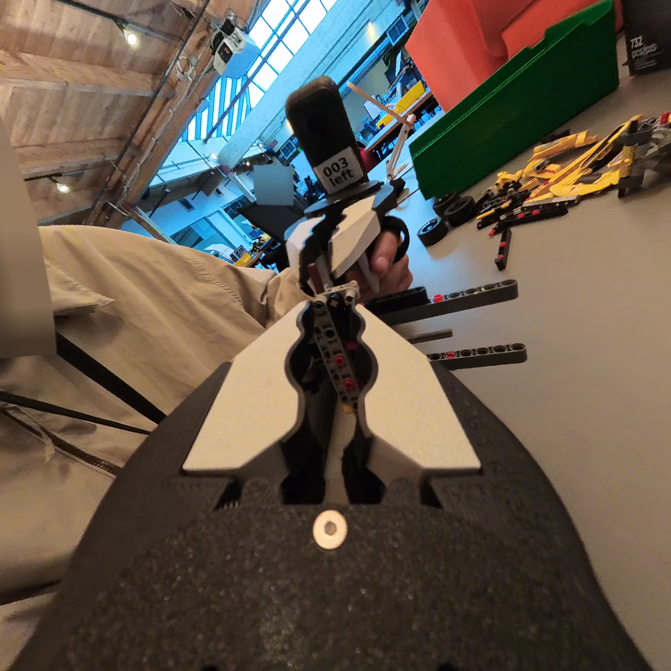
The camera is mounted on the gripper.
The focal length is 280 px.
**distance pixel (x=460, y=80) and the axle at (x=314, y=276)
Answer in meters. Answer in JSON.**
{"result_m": 0.816}

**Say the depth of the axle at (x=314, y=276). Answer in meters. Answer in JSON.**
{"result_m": 0.154}

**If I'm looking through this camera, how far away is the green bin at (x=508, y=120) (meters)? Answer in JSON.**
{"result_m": 0.431}

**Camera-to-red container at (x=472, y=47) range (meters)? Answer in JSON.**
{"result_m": 0.557}

